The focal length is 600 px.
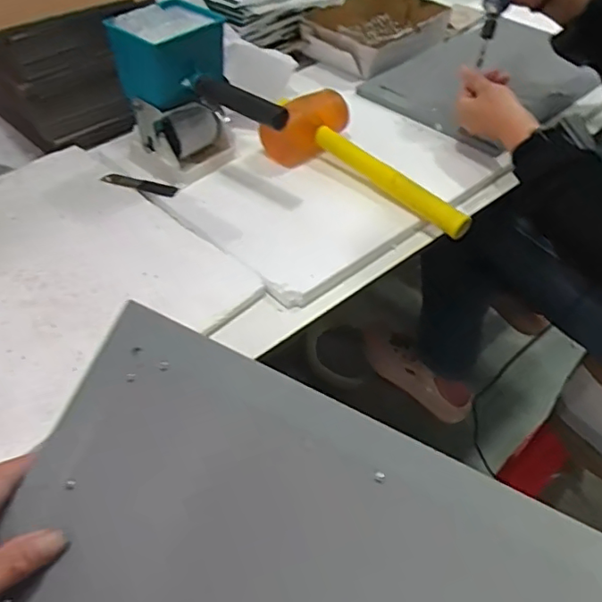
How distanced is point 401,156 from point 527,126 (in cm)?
15.8

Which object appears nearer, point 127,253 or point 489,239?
point 127,253

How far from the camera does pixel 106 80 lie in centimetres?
70.6

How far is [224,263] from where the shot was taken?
2.055 ft

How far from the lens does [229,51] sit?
0.74 metres

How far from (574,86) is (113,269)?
764mm

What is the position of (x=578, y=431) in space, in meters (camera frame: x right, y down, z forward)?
(0.459, 0.217, 0.988)

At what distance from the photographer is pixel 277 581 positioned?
0.38 m

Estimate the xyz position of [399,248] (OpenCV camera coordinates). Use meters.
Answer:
(0.113, -0.060, 0.680)

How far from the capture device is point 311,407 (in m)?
0.39

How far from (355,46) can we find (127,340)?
64.8 centimetres

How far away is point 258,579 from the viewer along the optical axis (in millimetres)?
383

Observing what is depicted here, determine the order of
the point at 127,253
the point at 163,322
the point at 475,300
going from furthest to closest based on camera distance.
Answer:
the point at 475,300 → the point at 127,253 → the point at 163,322

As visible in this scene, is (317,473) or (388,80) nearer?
(317,473)

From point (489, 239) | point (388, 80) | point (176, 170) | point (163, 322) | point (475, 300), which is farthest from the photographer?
point (475, 300)

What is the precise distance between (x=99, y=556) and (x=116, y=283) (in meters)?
0.29

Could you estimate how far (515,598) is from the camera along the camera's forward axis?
1.158 ft

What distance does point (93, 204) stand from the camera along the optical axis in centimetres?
71.1

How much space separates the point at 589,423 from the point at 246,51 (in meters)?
0.77

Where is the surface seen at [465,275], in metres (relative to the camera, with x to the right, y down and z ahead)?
(0.311, -0.048, 1.126)

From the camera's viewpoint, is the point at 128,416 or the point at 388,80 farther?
the point at 388,80

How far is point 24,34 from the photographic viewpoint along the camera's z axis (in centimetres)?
68.0

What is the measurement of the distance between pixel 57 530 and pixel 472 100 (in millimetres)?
657
